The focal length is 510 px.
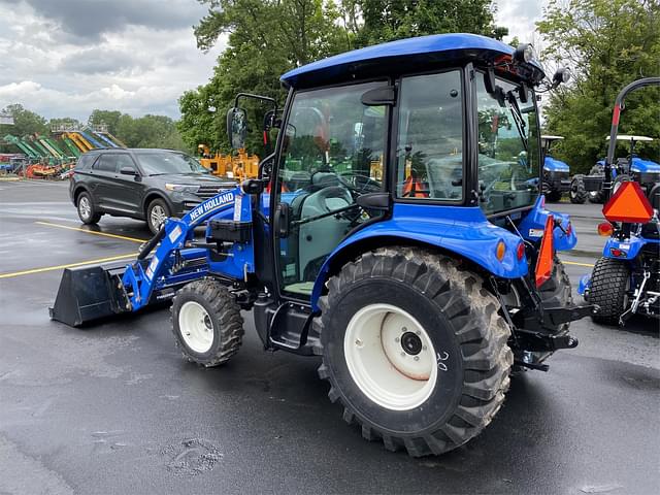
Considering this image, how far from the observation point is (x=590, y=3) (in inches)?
955

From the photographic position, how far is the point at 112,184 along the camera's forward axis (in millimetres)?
11422

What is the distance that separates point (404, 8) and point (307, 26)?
26.8 ft

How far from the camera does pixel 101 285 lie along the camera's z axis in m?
5.27

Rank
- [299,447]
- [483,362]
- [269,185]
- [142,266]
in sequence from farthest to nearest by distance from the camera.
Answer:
1. [142,266]
2. [269,185]
3. [299,447]
4. [483,362]

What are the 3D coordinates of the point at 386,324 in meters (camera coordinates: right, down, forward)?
(0.34, 0.47, 3.12)

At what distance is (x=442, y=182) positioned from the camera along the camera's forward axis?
292 centimetres

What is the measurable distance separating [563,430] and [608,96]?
24374 mm

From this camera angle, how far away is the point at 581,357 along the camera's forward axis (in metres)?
4.50

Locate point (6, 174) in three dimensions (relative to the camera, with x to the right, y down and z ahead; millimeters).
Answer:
(-28019, -6301, 44375)

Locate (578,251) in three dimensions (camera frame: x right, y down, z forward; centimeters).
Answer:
(456, 7, 942)

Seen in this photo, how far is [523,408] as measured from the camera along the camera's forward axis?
353 cm

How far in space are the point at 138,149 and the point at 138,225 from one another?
76.1 inches

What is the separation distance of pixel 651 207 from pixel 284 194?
350cm

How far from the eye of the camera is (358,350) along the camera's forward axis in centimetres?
307

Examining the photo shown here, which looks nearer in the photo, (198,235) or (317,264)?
(317,264)

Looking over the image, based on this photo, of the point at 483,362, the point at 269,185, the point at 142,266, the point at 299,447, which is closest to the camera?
the point at 483,362

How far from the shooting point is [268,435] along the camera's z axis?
3.22 meters

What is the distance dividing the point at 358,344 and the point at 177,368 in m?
1.93

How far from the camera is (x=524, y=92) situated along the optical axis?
11.5 ft

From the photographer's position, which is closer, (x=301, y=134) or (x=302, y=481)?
(x=302, y=481)

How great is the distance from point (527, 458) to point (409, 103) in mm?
2164

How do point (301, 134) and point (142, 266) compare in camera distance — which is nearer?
point (301, 134)
